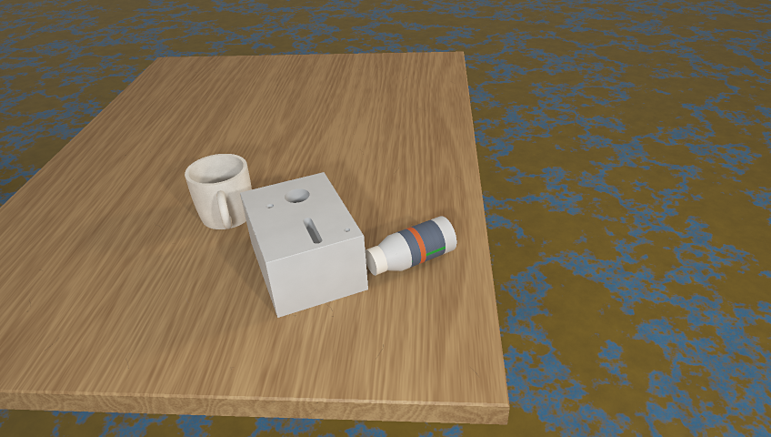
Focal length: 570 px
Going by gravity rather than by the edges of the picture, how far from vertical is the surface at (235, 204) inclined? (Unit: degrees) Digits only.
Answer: 3
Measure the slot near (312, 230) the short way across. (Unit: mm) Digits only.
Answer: 10
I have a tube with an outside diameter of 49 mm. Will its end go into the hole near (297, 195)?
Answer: No
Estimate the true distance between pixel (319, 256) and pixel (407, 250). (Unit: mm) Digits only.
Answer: 103
